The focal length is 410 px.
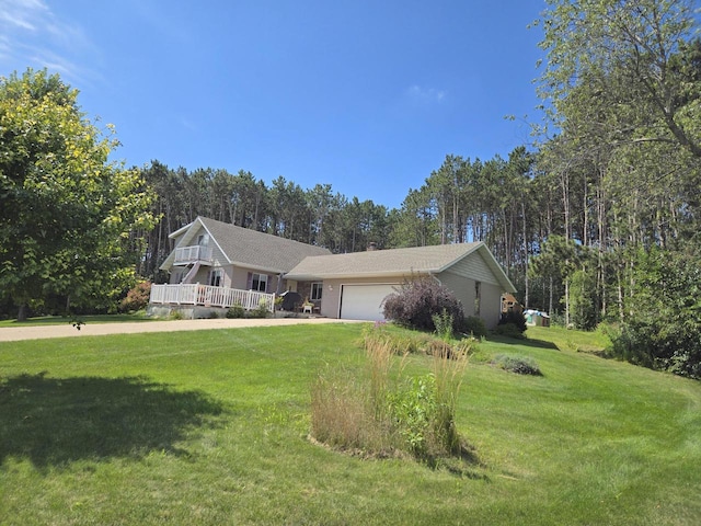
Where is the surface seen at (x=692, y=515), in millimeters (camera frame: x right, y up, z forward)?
(3024, -2231, 3666)

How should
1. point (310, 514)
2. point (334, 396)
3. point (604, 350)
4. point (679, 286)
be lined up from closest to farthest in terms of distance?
point (310, 514) < point (334, 396) < point (679, 286) < point (604, 350)

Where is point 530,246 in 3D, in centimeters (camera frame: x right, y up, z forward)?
(2049, 193, 4719)

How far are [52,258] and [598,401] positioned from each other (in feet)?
32.4

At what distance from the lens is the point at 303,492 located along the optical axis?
3.52 m

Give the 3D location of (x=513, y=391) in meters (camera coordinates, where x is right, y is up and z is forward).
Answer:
(3.21, -2.54, 8.20)

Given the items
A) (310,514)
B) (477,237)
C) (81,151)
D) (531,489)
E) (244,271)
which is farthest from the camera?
(477,237)

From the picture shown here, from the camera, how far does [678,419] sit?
24.6 ft

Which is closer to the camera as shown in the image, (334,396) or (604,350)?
(334,396)

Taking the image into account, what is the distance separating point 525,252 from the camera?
42.4 m

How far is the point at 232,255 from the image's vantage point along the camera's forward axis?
24500 mm

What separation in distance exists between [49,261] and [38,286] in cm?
65

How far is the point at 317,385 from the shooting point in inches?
205

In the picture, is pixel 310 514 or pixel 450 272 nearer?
pixel 310 514

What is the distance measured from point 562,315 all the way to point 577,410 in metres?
32.6

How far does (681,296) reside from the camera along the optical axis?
45.5 ft

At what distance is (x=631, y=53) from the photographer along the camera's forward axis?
9672 millimetres

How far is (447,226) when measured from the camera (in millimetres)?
48719

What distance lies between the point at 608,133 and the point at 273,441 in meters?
10.6

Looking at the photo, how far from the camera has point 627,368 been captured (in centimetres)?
1359

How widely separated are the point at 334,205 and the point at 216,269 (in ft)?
117

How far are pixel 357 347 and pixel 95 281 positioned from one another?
6855 mm

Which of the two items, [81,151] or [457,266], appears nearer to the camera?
[81,151]
